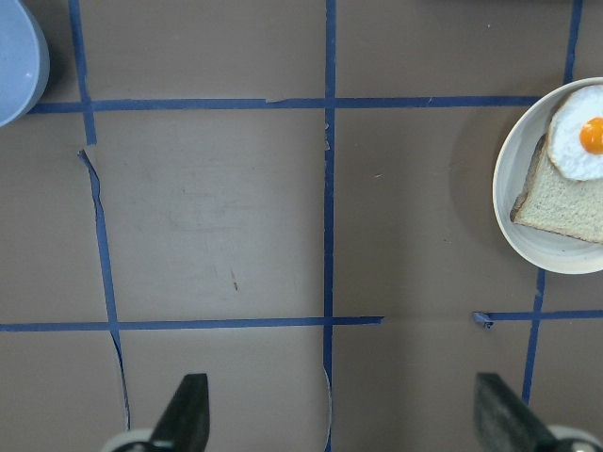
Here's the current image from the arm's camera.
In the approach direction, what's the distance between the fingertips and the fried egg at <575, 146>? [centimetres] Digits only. 28.1
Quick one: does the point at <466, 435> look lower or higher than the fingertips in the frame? lower
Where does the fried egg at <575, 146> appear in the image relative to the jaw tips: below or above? above
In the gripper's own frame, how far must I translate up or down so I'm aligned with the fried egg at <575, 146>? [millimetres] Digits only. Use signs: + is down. -106
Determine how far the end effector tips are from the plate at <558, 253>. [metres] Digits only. 0.408
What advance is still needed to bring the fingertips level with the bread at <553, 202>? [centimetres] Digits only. 29.8
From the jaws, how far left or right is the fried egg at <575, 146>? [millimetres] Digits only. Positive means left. -250
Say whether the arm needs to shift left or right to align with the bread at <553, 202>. right
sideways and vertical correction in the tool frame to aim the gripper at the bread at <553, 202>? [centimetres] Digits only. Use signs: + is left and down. [-24.2, -5.0]
